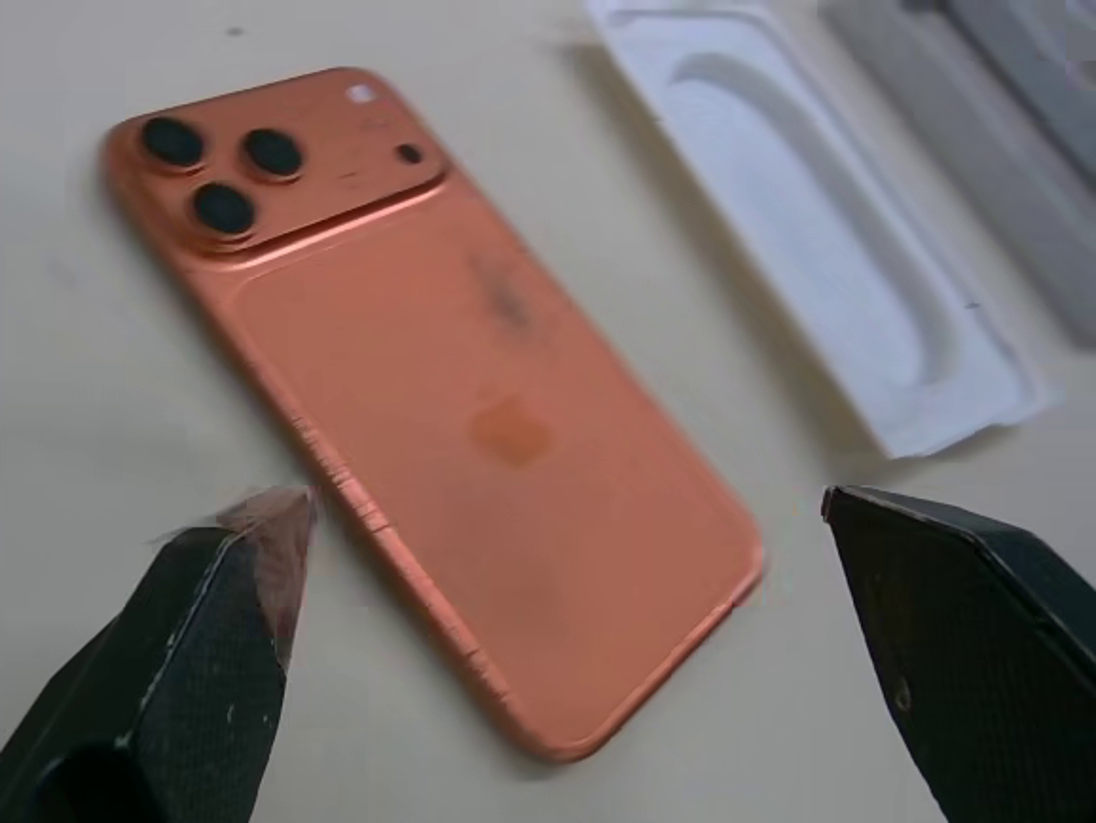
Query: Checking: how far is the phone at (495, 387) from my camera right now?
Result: about 173 millimeters
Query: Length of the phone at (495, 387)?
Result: about 163 millimeters
